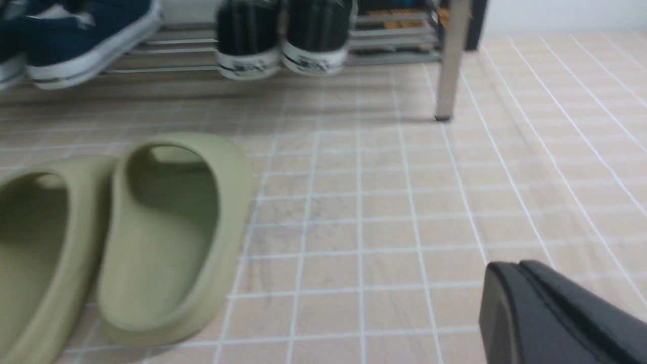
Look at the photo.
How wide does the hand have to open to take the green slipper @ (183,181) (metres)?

0.098m

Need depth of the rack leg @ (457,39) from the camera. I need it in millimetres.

483mm

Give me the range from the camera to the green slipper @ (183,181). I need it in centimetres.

43.8cm

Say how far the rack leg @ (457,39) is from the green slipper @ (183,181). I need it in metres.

0.315m

